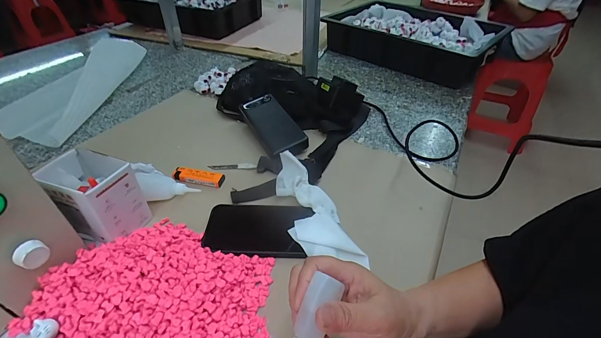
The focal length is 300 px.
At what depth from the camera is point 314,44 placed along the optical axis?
71.2cm

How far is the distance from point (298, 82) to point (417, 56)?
344mm

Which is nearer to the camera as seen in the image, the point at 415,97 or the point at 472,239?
the point at 415,97

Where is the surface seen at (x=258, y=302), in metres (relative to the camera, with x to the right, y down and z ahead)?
(-0.046, 0.146, 0.331)

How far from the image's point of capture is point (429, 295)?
0.297m

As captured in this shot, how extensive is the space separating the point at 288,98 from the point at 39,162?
0.451m

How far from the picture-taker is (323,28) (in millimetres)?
953

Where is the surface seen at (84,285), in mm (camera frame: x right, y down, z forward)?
(-223, 120, 312)

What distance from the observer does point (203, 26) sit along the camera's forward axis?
103.1 centimetres

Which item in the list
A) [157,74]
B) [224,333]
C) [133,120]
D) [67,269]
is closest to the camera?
[224,333]

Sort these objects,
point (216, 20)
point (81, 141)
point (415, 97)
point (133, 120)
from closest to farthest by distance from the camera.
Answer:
point (81, 141) → point (133, 120) → point (415, 97) → point (216, 20)

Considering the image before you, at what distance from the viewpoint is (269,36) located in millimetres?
1133

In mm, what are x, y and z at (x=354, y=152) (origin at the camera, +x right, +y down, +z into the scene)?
(98, -30, 544)

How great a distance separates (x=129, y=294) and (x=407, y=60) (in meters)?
0.765

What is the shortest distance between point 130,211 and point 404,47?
710mm

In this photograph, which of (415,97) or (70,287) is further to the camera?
(415,97)

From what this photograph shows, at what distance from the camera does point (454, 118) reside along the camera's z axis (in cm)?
64.3

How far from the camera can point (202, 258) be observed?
345 mm

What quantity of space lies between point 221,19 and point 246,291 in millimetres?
950

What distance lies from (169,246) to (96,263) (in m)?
0.073

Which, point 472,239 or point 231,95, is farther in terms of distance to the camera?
point 472,239

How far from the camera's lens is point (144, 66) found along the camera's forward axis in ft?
2.774

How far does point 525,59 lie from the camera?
5.141 ft
